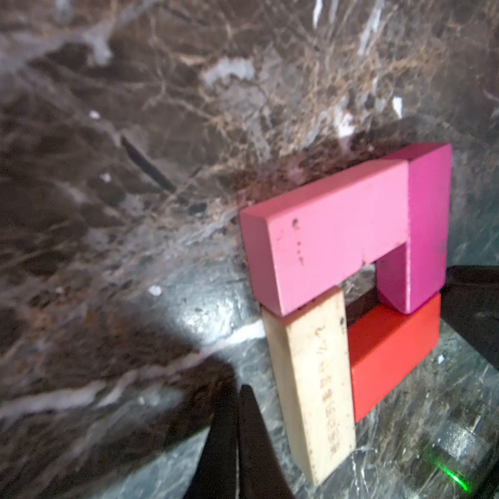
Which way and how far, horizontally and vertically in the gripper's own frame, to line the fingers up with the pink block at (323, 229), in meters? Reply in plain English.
To center the pink block at (323, 229) on the tool axis, the gripper moves 0.026 meters to the right and 0.054 meters up.
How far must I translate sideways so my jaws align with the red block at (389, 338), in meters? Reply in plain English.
For the fingers to line up with the red block at (389, 338), the hand should shift 0.063 meters to the right.
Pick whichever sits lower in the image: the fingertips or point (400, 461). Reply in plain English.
In the image, point (400, 461) appears lower than the fingertips.
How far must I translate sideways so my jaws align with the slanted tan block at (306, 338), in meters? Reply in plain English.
For the fingers to line up with the slanted tan block at (306, 338), the hand should shift 0.023 meters to the right.
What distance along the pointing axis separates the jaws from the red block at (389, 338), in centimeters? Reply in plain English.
The forward distance from the fingertips along the gripper's axis to the red block at (389, 338) is 2.2 centimeters.
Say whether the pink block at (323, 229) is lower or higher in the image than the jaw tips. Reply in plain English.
In the image, the pink block at (323, 229) appears higher than the jaw tips.
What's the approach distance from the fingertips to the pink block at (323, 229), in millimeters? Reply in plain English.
For the fingertips to be even with the pink block at (323, 229), the arm must advance 12 millimeters.
